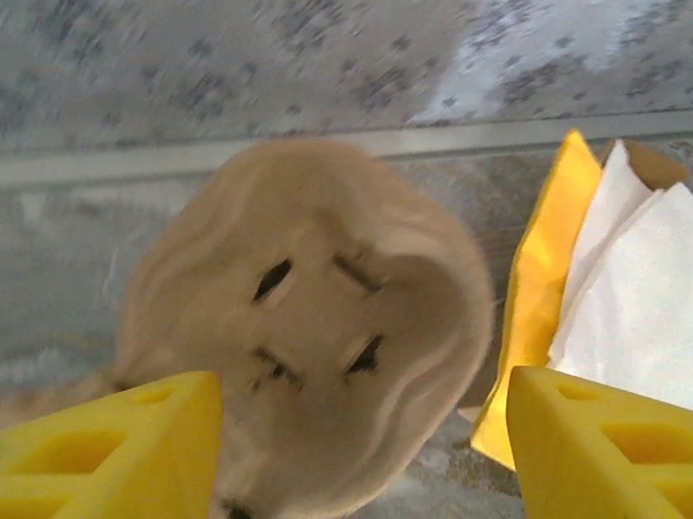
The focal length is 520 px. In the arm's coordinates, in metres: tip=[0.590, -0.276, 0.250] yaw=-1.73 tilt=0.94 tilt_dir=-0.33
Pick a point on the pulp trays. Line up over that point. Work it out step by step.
Pulp trays: at (309, 281)
Spot straight below the gripper: (302, 428)
Gap right in the picture ≈ 0.000 m
Gap up in the picture ≈ 0.050 m
Picture right, in the arm's axes = (cos(yaw), sin(yaw)) = (cos(-1.73), sin(-1.73)) = (-0.159, -0.987)
Picture up, in the arm's axes = (-sin(yaw), cos(yaw)) = (0.987, -0.159)
Move = gap right · picture right + gap up · picture up = 0.000 · (-0.159, -0.987) + 0.050 · (0.987, -0.159) = (0.049, -0.008) m
Goal = tip + move = (0.590, -0.276) + (0.049, -0.008) = (0.639, -0.284) m
Distance to move = √(0.049² + (-0.008)²) = 0.050 m
Lined up already (within 0.02 m)? 0.050 ≥ 0.02, so no
